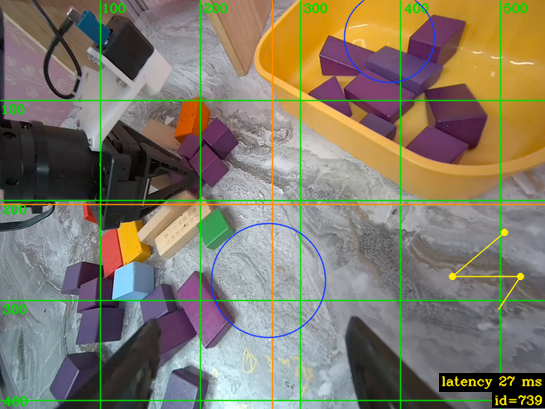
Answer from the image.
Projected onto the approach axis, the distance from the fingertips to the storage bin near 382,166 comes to 11.3 cm.
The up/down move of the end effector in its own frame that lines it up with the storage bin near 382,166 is 2.9 cm up.
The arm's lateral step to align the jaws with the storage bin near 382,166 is 10.4 cm right.
